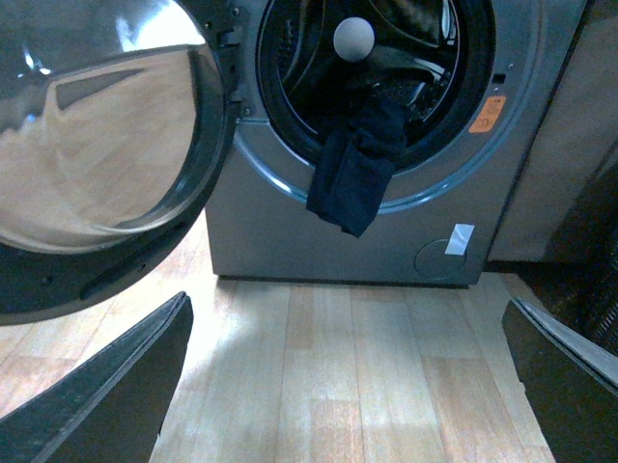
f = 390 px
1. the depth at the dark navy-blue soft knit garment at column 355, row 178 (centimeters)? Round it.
73 centimeters
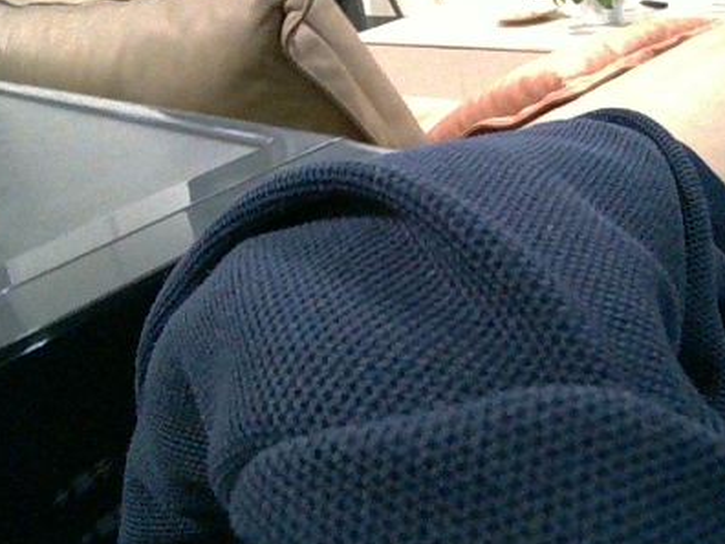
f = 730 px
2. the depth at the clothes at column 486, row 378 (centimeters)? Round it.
6 centimeters
